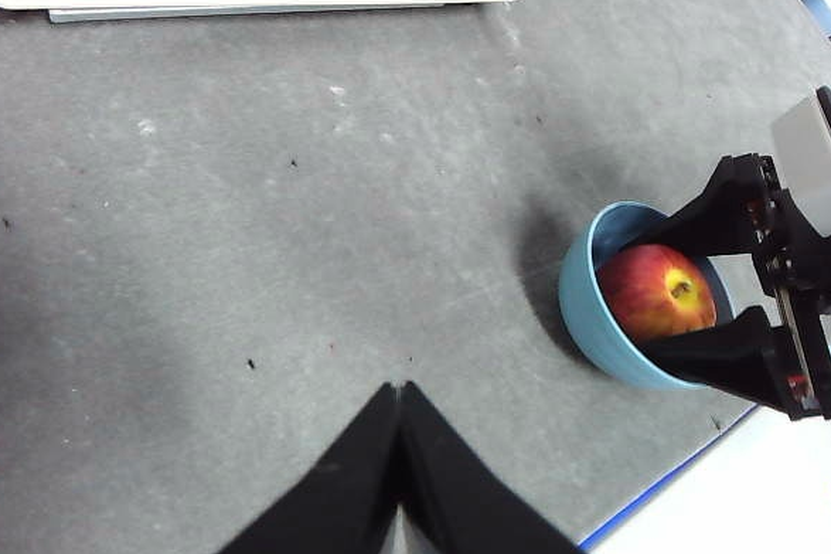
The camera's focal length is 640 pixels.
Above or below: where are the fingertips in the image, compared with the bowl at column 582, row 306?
In the image, the fingertips are below the bowl at column 582, row 306.
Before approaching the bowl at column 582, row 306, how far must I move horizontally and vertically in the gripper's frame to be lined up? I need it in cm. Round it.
You'd move 10 cm right and 9 cm down.
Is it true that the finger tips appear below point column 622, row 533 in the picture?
No.
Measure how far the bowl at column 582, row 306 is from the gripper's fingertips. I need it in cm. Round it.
It's 27 cm.
